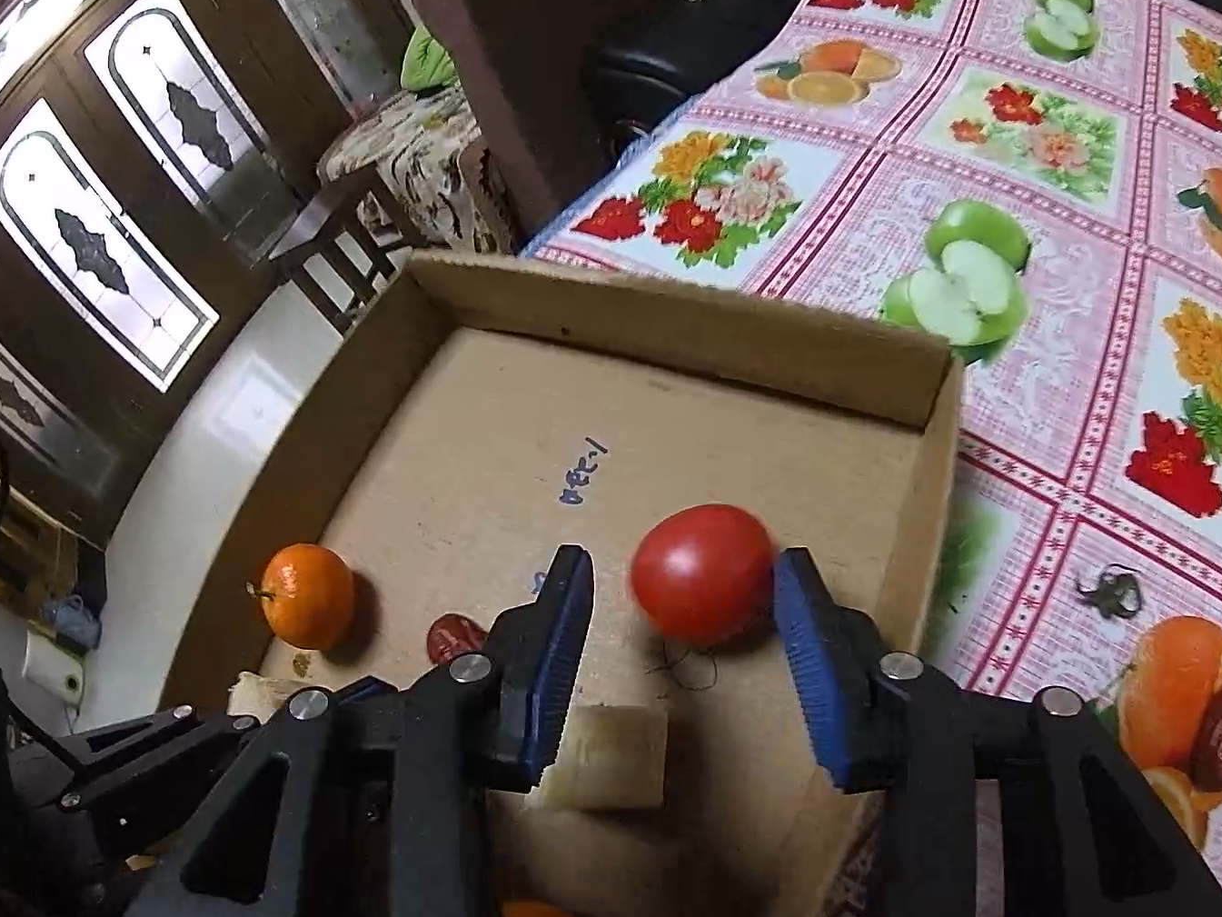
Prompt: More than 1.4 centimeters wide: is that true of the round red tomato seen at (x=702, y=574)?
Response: yes

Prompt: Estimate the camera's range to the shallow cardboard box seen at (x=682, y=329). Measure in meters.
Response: Maybe 0.164 meters.

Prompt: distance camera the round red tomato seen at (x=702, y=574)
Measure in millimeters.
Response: Close to 117 millimeters.

